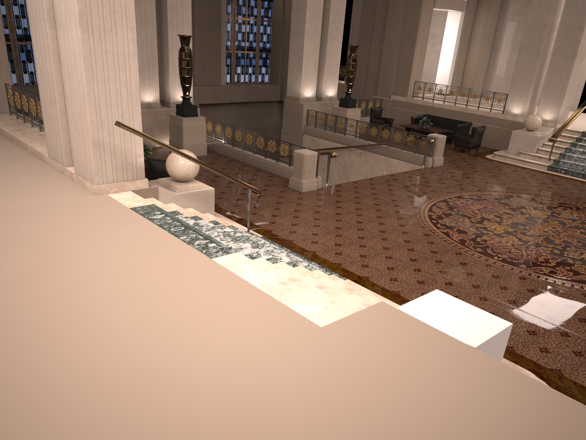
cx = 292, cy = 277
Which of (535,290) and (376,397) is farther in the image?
(535,290)

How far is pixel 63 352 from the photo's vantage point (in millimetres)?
3468

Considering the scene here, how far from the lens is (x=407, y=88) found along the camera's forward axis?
19.1 metres

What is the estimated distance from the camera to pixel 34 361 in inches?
132

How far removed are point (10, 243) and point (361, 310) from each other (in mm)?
3524

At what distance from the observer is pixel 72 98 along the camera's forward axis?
20.9 ft

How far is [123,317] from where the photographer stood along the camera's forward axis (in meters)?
3.93

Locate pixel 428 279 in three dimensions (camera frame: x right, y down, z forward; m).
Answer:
(1.94, 0.02, 7.24)

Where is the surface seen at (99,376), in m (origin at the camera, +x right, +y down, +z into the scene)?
(-1.25, 0.64, 3.26)

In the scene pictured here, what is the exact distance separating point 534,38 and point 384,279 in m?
12.4

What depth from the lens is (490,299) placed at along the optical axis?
6.80 metres

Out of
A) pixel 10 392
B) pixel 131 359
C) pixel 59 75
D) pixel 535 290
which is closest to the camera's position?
pixel 10 392

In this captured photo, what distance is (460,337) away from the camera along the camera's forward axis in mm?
4303

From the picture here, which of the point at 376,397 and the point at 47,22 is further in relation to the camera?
the point at 47,22

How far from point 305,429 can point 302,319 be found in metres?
1.25

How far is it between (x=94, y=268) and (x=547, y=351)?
194 inches

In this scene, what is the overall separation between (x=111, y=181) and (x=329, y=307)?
387 cm

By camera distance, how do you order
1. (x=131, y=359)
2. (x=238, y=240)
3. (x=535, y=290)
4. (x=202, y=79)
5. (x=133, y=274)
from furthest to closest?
1. (x=202, y=79)
2. (x=535, y=290)
3. (x=238, y=240)
4. (x=133, y=274)
5. (x=131, y=359)

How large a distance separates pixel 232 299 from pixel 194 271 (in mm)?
640

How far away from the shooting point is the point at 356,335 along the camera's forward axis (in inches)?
155

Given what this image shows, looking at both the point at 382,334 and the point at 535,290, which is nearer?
the point at 382,334

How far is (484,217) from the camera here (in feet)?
33.0

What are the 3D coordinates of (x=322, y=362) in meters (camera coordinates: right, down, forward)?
(0.21, 0.60, 3.57)
